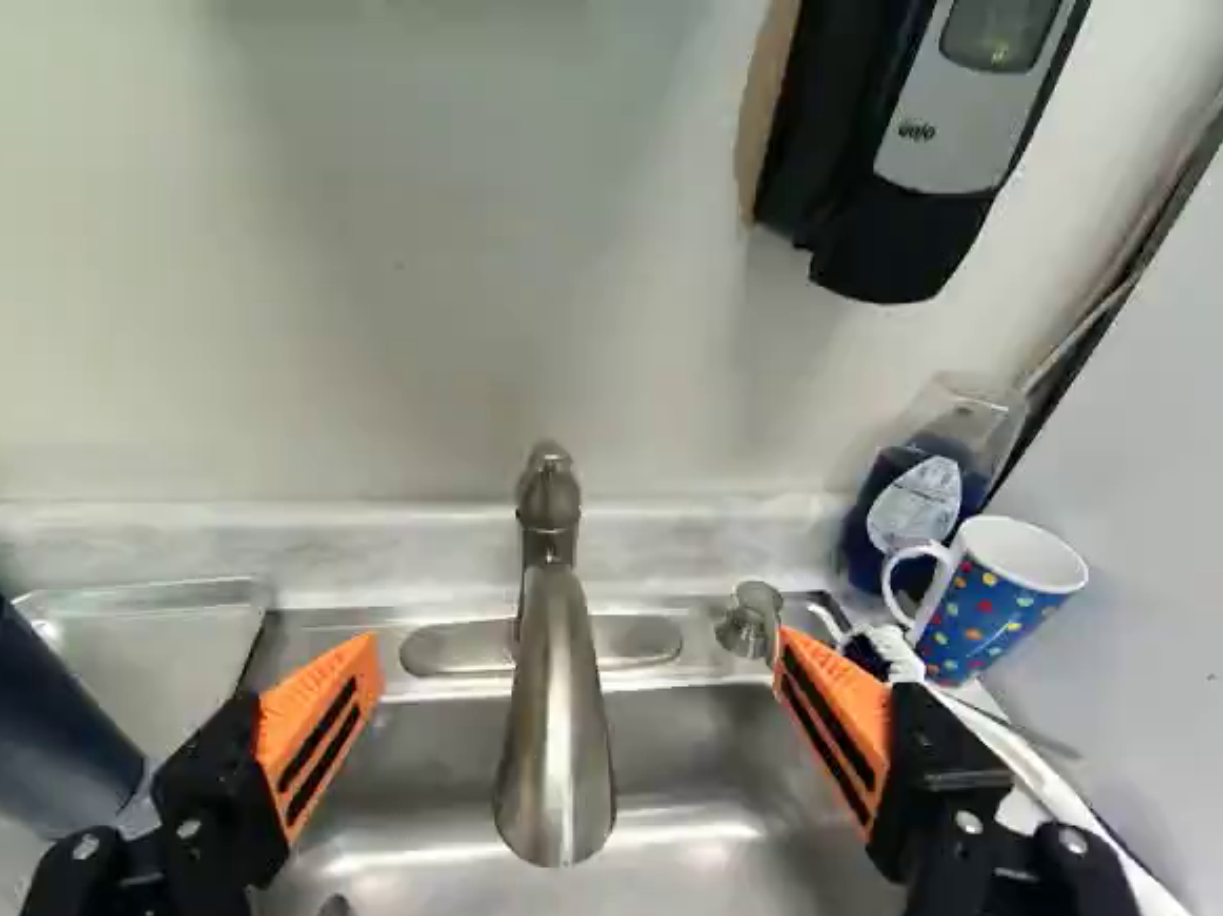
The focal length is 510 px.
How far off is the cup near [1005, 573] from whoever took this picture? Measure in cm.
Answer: That's 37.7 cm.
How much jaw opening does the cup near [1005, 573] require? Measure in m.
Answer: Somewhere near 0.096 m.
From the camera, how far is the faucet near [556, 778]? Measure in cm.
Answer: It's roughly 20.3 cm from the lens.
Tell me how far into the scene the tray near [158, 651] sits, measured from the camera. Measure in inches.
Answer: Estimated at 17.7 in.
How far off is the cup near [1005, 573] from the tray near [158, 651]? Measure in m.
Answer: I get 0.703 m.
